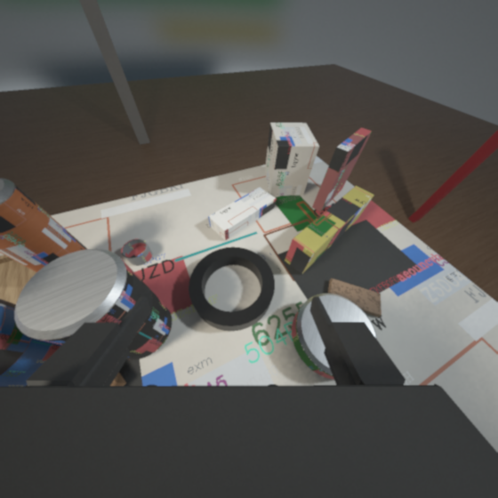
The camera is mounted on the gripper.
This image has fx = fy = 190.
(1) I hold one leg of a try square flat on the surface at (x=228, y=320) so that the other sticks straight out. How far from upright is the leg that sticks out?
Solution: 0 deg
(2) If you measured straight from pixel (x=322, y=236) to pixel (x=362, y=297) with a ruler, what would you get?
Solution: 97 mm
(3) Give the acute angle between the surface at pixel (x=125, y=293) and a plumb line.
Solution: 1 deg
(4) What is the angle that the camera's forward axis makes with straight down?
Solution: 35 deg
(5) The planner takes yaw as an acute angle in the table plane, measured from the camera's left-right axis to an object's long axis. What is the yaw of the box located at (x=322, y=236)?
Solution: 44 deg
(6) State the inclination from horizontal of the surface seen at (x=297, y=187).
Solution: 90 deg
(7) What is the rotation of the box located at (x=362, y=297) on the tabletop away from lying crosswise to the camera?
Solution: 20 deg
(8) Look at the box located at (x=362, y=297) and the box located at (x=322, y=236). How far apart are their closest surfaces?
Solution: 33 mm
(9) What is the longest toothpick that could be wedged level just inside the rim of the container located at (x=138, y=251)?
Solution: 32 mm
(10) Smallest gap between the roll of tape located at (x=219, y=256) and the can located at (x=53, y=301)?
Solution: 28 mm
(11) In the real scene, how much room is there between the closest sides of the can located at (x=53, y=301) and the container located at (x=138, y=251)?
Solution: 59 mm
